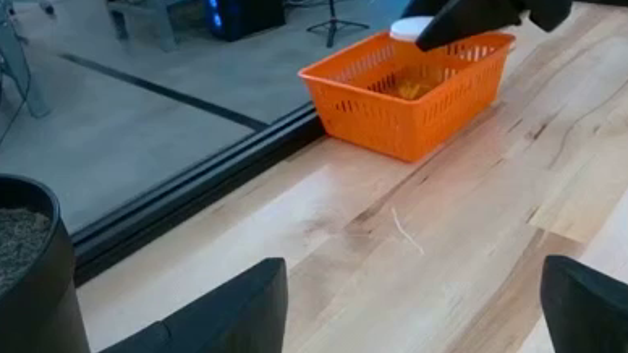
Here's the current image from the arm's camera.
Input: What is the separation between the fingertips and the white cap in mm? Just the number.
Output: 355
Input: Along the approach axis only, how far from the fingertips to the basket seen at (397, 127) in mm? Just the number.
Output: 270
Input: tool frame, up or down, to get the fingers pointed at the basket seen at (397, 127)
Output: down
